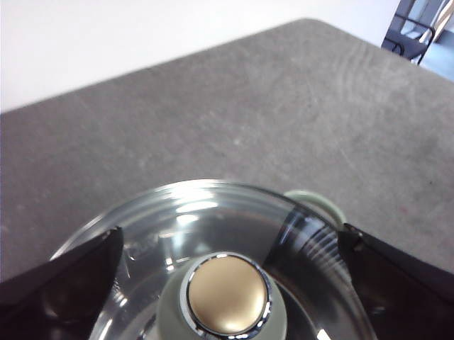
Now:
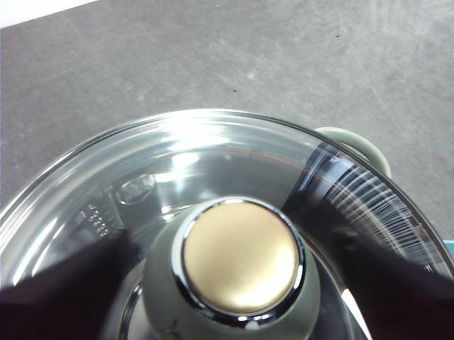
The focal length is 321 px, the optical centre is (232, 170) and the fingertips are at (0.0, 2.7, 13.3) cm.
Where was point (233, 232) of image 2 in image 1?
[222, 279]
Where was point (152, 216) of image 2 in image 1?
[156, 268]
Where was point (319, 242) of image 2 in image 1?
[297, 288]
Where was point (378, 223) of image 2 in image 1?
[344, 274]
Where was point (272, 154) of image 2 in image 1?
[254, 215]
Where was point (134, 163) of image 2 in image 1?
[143, 226]
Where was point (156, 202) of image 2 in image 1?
[160, 256]
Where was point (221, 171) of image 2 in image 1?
[214, 229]
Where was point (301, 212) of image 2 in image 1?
[281, 262]
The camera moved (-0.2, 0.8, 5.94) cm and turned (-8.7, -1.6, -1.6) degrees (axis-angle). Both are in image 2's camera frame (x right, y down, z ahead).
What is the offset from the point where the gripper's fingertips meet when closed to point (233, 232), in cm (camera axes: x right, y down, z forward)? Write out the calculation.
Match in image 1: (222, 279)
Lens distortion: small
Corrected for the turn = (222, 279) rotated by (8.7, 1.6, 1.6) degrees = (229, 227)
Parallax in y = 227 - 232 = -5 px, too small to triangulate
Estimated depth ≈ 11.5 cm
Right of the camera = (x - centre x) × depth / focal length = (233 - 232) × 11.5 / 321 = 0.0 cm
Down from the camera = (y - centre y) × depth / focal length = (232 - 170) × 11.5 / 321 = 2.2 cm
Offset = (right, down, depth) - fingertips = (0.0, 2.2, 11.5) - (0.0, 2.7, 13.3) = (0.0, -0.5, -1.8) cm
Would the fingertips close on that exact spot? maybe
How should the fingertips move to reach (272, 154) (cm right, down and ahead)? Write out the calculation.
Match in image 1: (254, 215)
Lens distortion: small
Corrected for the turn = (254, 215) rotated by (8.7, 1.6, 1.6) degrees = (262, 167)
Parallax in y = 167 - 154 = 13 px
Pixels from centre = 167 - 170 = -3 px
Depth = (focal length × move down - pixels from centre × move ahead) / parallax = (321 × 0.8 - (-3) × 5.94) / 13 = (256.8 - (-17.82)) / 13 = 274.62 / 13 = 21.1 cm
Right of the camera = (x - centre x) × depth / focal length = (272 - 232) × 21.1 / 321 = 2.6 cm
Down from the camera = (y - centre y) × depth / focal length = (154 - 170) × 21.1 / 321 = -1.1 cm
Offset = (right, down, depth) - fingertips = (2.6, -1.1, 21.1) - (0.0, 2.7, 13.3) = (2.6, -3.8, 7.8) cm
Would the fingertips close on that exact spot? no
